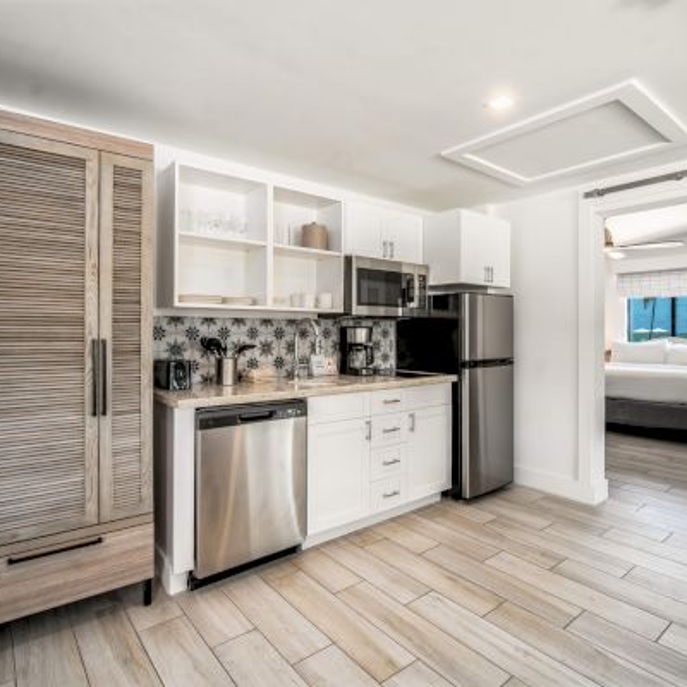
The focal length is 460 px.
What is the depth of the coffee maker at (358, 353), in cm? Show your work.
Edge pixels: (356, 324), (356, 375)
True size ≈ 39.0 cm
Size in pixels = 375 - 324 = 51 px
Distance from the camera = focal length * true size / size in pixels = 460 * 39.0 / 51 = 351.8 cm
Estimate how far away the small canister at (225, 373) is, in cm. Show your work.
Edge pixels: (227, 356), (227, 386)
True size ≈ 18.1 cm
Size in pixels = 386 - 356 = 30 px
Distance from the camera = focal length * true size / size in pixels = 460 * 18.1 / 30 = 277.5 cm
